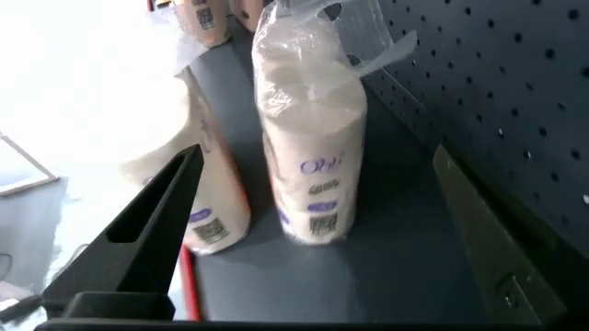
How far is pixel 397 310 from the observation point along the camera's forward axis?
0.811 feet

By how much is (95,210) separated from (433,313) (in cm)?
41.2

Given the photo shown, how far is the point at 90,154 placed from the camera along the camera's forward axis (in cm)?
19.6

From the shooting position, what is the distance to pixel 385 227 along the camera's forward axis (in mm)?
296

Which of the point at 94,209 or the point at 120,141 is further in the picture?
the point at 94,209

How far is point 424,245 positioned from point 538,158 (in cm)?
11.5

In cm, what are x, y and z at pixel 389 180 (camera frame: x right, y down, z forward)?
(10.8, 1.7, 33.4)

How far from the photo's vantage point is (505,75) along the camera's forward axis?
247 millimetres

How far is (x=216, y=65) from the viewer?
567 millimetres

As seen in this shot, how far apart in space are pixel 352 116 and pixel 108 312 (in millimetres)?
165

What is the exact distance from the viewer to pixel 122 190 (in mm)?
213

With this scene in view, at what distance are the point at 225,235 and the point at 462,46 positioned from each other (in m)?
0.285

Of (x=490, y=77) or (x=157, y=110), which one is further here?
(x=490, y=77)

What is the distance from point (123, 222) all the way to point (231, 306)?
209 millimetres

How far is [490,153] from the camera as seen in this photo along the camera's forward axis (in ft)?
0.925

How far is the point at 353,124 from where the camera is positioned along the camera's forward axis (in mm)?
196

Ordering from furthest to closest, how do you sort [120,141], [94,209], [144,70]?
[94,209] > [144,70] > [120,141]

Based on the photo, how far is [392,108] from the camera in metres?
0.399

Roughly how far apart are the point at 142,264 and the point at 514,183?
301 mm

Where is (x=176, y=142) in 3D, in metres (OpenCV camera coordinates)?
(-0.076, -0.015, 0.200)

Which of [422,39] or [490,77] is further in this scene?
[422,39]

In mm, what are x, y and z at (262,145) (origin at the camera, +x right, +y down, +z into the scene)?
(-39, -26, 411)

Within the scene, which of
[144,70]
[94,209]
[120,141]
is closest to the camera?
[120,141]
